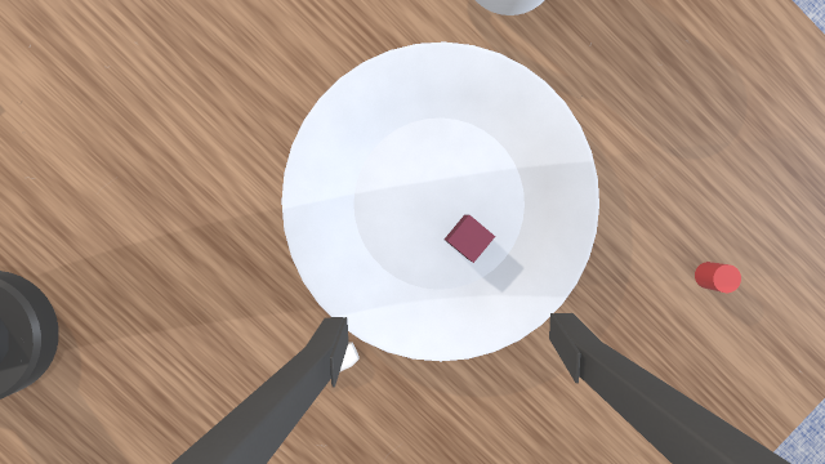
To point straight at the plate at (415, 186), the robot's hand shifts in its camera picture up.
Measured at the fingertips, my distance to the cube is 14.7 centimeters.
The along-axis distance from the fingertips to the cap works out to 15.5 centimeters.
Right now, point (366, 195) is 17.9 centimeters from the gripper tips.
The straight-line distance between the gripper tips and point (438, 270) is 16.5 centimeters.
The approach depth from the fingertips to the plate is about 17.4 centimeters.
